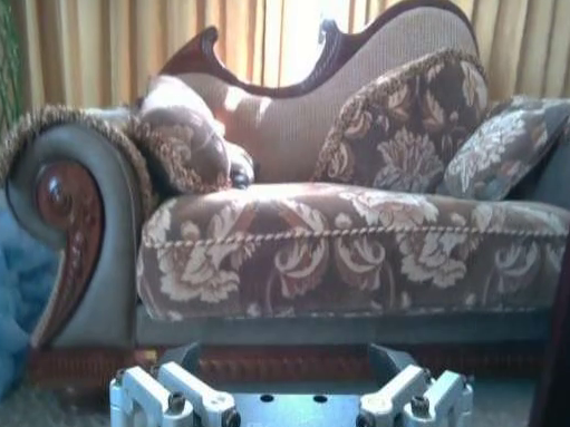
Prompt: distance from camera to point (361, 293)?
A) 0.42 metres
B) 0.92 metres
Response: B

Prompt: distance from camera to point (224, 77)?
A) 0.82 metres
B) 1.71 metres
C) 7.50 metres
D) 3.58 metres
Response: B

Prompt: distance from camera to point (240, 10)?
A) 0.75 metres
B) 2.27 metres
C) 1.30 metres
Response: B

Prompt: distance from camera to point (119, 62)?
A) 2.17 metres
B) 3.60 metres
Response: A

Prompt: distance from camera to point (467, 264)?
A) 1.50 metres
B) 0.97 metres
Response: B

